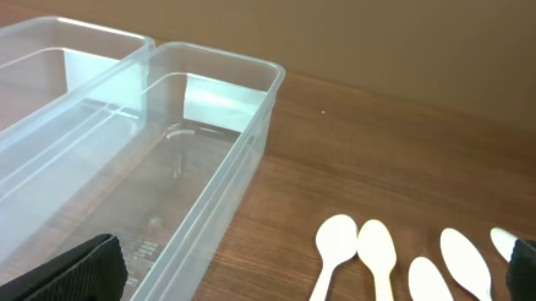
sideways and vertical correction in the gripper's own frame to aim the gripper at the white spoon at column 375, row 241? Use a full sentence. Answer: The alignment correction needed for the white spoon at column 375, row 241 in the tool frame is 5.1 cm to the right and 18.0 cm down.
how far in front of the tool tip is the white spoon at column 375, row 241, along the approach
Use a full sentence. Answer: The axial distance from the jaws to the white spoon at column 375, row 241 is 20.1 cm.
